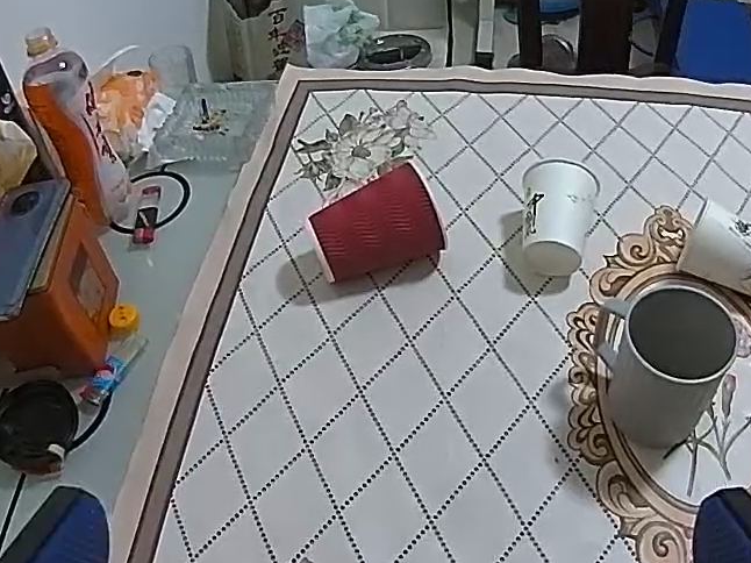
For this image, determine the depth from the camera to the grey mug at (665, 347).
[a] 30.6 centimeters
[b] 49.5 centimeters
b
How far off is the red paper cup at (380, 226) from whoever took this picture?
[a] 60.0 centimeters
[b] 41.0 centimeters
a
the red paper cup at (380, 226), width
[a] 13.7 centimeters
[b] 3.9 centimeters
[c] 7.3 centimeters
c
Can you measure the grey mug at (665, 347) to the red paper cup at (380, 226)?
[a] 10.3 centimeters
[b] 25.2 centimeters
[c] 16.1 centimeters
b
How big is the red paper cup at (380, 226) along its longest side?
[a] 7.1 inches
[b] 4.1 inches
b
